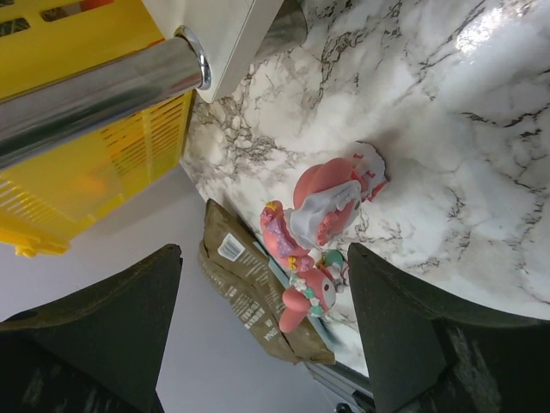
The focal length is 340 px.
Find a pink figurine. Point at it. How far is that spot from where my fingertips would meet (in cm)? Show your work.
Where the fingertips would meet: pixel (263, 253), depth ≈ 14.9 cm
Pink figurine: pixel (310, 296), depth ≈ 27.7 cm
Ahead = object depth − fingertip depth = 27.7 − 14.9 = 12.8 cm
Right of the fingertips ≈ 3.3 cm
Down from the fingertips ≈ 5.3 cm
Total distance = √(ahead² + right² + down²) = √(12.8² + 3.3² + 5.3²) = 14.2 cm
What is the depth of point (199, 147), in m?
0.469
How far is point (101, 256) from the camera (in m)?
0.578
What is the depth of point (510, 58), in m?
0.118
